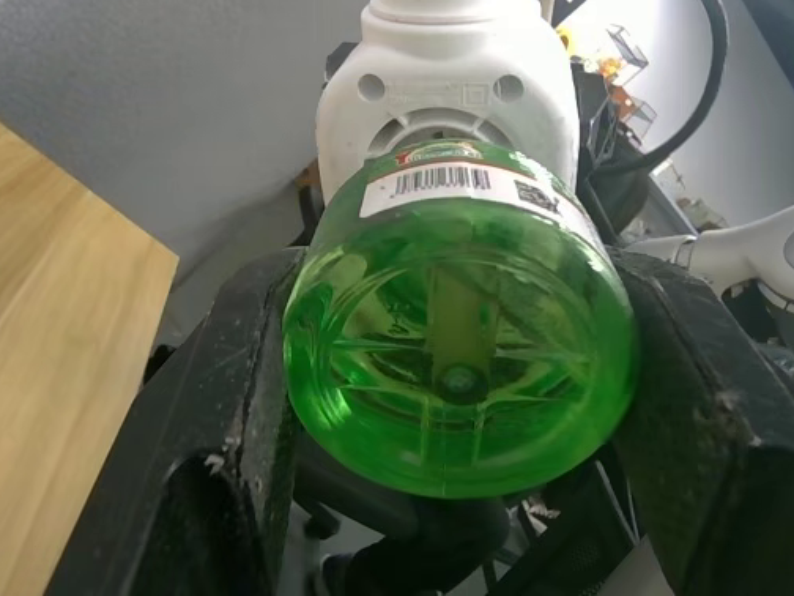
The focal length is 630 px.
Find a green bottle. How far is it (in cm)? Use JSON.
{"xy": [460, 344], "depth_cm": 7.8}
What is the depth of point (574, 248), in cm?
7.1
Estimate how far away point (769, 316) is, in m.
0.300
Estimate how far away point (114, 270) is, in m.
0.507
